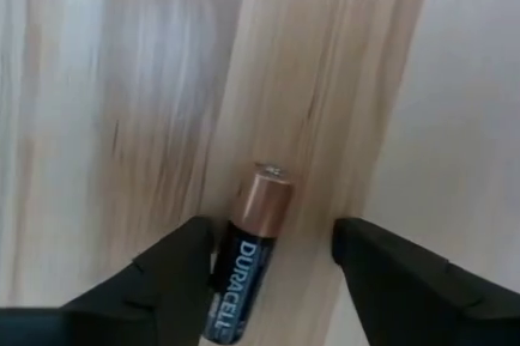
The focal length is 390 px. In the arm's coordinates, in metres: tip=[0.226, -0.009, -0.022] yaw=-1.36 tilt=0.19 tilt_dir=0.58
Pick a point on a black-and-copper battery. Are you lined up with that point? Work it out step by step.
Black-and-copper battery: at (243, 269)
Where the gripper would land: (275, 234)
Offset right in the image ~ -0.007 m
Offset up in the image ~ -0.001 m
Image right, in the arm's axes = (cos(yaw), sin(yaw)) = (cos(-1.36), sin(-1.36)) = (0.209, -0.978)
Image up, in the arm's axes = (-sin(yaw), cos(yaw)) = (0.978, 0.209)
Move = offset right * image right + offset up * image up = -0.007 * (0.209, -0.978) + (-0.001) * (0.978, 0.209) = (-0.002, 0.007) m
Goal = tip + move = (0.226, -0.009) + (-0.002, 0.007) = (0.224, -0.002) m
Distance to move = sqrt((-0.002)**2 + 0.007**2) = 0.007 m
Lined up (within 0.02 m)? 0.007 < 0.02, so yes
